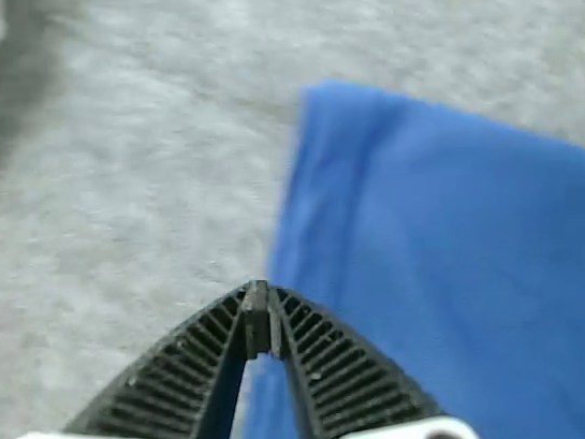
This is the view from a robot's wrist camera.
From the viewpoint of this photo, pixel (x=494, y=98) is 17 centimetres away.
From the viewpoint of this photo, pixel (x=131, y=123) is 17 centimetres away.
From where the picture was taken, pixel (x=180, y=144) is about 17 centimetres away.
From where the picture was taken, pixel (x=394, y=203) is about 17 centimetres away.
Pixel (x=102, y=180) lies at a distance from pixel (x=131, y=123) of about 2 centimetres.
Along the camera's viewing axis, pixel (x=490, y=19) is 17 centimetres out.
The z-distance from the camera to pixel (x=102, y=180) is 17 centimetres.
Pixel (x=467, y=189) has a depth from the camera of 17 centimetres.
